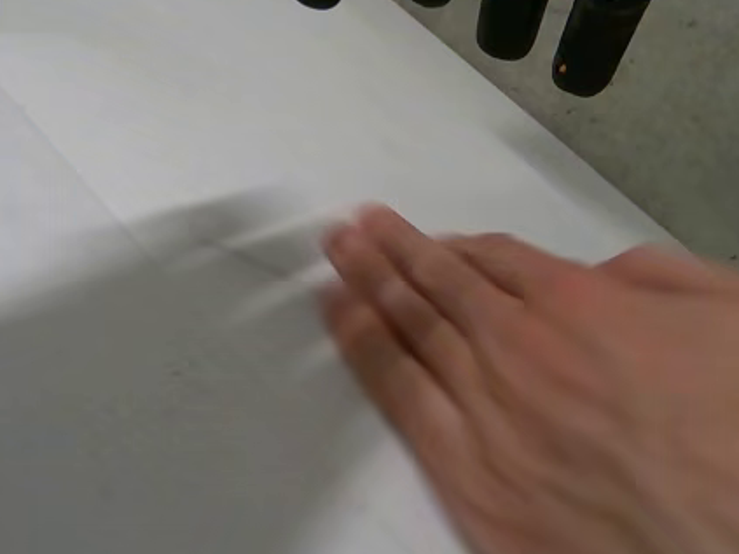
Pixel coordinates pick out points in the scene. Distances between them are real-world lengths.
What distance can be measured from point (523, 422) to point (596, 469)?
0.067ft

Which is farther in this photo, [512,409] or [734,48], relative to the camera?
[734,48]

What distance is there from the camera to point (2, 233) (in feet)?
0.536

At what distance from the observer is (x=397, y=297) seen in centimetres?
21.6

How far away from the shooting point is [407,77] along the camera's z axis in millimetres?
492

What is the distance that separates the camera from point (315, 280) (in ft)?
0.766

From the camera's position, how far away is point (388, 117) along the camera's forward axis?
0.399 meters

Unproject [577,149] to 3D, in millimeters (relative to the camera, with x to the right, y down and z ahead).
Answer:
(193, -120, 664)

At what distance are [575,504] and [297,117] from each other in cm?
21.3

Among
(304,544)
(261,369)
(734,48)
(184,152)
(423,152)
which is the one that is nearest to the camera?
(304,544)

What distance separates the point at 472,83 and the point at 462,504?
0.492 meters

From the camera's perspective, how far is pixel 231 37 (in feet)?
1.138

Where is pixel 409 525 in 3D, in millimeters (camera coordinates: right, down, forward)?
(10, 63, 180)

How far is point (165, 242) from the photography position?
0.199 metres

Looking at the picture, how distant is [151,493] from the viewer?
140mm

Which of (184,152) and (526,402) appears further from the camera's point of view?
(184,152)

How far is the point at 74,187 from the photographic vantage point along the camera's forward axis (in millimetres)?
191

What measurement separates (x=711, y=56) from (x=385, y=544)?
1.870 ft

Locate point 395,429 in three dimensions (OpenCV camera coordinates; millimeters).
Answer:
(7, 44, 203)

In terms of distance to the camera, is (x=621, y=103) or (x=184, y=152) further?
(x=621, y=103)

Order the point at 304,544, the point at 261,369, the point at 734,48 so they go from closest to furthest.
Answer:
the point at 304,544
the point at 261,369
the point at 734,48

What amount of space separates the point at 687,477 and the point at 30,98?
0.212 meters

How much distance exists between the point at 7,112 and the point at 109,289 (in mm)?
72
